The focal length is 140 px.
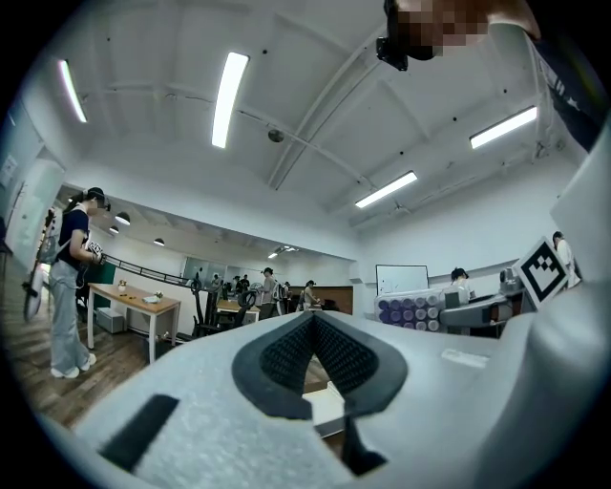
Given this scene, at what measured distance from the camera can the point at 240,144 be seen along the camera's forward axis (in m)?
2.17

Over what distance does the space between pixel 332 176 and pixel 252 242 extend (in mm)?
3514

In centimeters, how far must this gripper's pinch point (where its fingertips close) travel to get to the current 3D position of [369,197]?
259.4

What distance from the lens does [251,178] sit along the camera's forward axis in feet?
9.31

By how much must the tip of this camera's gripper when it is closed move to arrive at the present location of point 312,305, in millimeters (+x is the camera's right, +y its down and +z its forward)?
(143, 1764, 3903)

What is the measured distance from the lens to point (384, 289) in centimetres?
227.8

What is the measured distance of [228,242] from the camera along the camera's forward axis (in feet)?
15.11

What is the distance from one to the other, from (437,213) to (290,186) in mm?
3252

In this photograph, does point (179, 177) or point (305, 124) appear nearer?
point (305, 124)

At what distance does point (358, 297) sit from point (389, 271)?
1692mm

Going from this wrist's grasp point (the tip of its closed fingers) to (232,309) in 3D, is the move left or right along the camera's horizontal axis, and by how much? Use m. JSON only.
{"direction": "left", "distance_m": 1.318}

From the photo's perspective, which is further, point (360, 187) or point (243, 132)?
point (360, 187)

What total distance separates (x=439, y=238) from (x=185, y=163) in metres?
5.31

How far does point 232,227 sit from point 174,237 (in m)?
3.71

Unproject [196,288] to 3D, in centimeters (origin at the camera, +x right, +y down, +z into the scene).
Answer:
(-131.2, 54.1, 141.0)

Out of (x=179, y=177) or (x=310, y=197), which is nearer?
(x=179, y=177)

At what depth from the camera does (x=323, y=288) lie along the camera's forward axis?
202.44 inches

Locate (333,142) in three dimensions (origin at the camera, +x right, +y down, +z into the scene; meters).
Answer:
(0.425, -1.635, 2.047)

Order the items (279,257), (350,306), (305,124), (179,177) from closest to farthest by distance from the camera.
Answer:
1. (305,124)
2. (179,177)
3. (350,306)
4. (279,257)

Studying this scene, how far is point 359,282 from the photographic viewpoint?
12.467 ft

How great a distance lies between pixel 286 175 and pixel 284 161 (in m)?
0.26

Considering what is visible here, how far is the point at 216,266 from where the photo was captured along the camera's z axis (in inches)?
166.97

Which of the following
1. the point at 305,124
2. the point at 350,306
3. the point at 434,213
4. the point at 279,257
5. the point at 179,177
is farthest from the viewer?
the point at 279,257

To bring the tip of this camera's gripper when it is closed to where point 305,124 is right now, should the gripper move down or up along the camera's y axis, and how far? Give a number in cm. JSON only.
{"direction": "up", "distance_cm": 186.3}

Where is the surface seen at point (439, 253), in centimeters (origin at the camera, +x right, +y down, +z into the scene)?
(263.2, 20.8, 227.4)

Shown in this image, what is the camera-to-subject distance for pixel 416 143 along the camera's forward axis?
1.71 meters

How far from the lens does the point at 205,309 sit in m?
1.88
